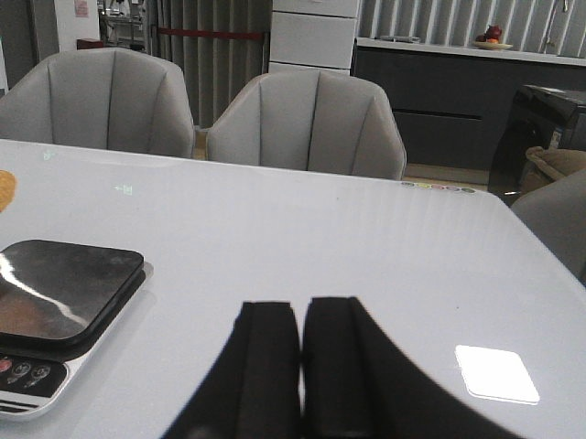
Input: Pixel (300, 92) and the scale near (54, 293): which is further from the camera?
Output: Pixel (300, 92).
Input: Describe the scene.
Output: A pale table fills most of the view, with a dark-topped device at its left and a small white rectangle at its right. Upholstered chairs stand around the far side, with cabinets and a counter behind them. The dark, blurry jaws of the gripper show at the bottom.
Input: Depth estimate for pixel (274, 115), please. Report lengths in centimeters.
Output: Approximately 114.7 centimetres.
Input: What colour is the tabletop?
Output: The tabletop is white.
